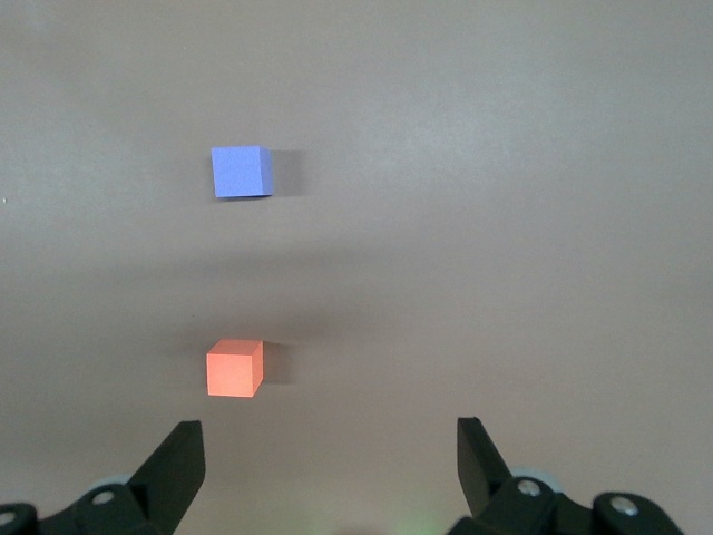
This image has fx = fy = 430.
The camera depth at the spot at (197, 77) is 565 mm.
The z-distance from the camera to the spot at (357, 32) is 549 mm.
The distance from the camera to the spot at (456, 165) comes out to 578 mm.
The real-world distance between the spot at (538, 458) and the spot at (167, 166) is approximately 695 mm.
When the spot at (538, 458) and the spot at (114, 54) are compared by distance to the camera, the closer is the spot at (114, 54).
